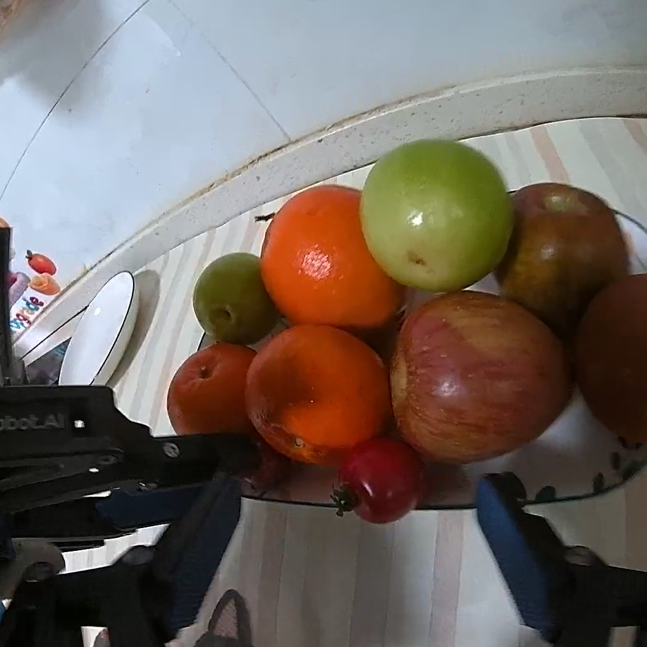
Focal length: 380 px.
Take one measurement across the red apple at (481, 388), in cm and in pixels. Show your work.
Real span ≈ 5.3 cm
Edge pixels: (453, 293), (501, 454)
Apparent span = sqrt((501 - 453)^2 + (454 - 293)^2) = 168 px
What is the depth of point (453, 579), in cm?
14.3
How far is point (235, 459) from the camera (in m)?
0.133
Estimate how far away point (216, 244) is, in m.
0.341
